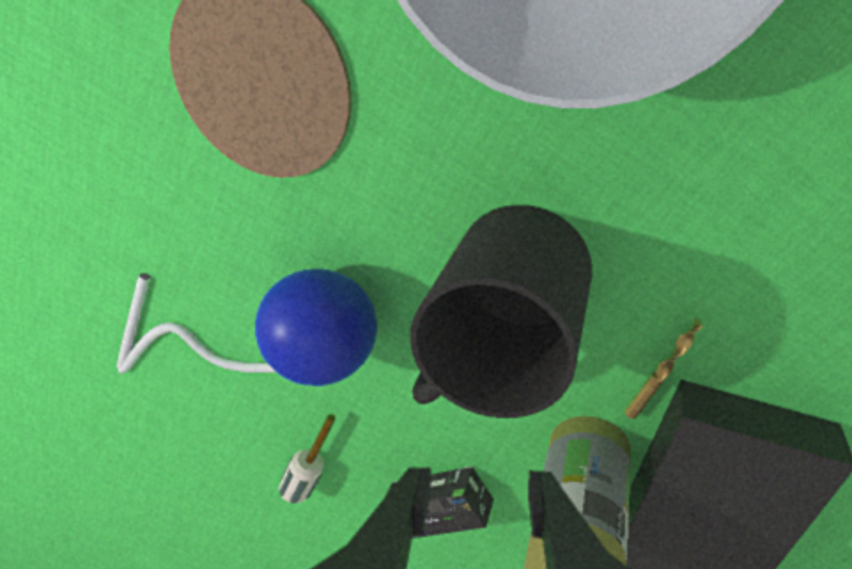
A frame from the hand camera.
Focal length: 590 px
The remaining forward travel before the fingers are even with the box at (456, 502) is 23.2 centimeters.
The sideways correction needed to align the end effector with the drill bit at (661, 371) is 9.9 centimeters right.
To aim the arm at the box at (728, 493), jog it 13.7 centimeters right and 11.4 centimeters down.
Among the mug and the surface at (836, 371), the end effector's fingertips are closer to the mug.
